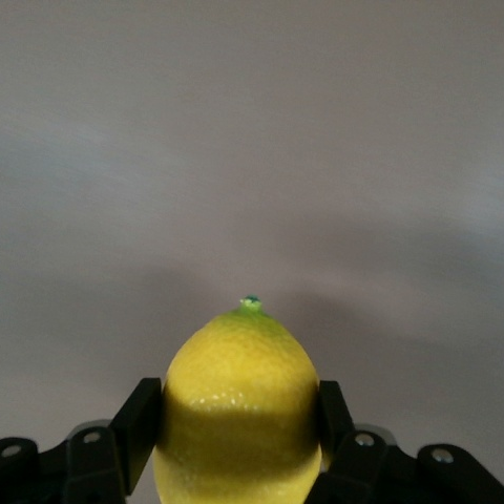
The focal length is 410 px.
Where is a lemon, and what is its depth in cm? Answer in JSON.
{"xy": [236, 441], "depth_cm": 12.8}
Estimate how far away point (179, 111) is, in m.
0.234
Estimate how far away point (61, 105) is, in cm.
23.4
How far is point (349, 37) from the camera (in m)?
0.229
